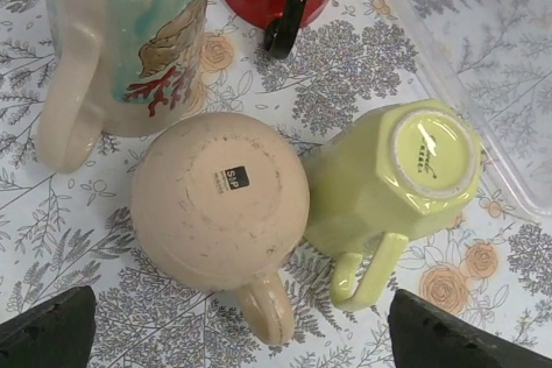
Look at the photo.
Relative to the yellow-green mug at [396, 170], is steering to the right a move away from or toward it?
Toward
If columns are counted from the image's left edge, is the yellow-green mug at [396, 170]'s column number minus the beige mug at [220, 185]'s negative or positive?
Positive
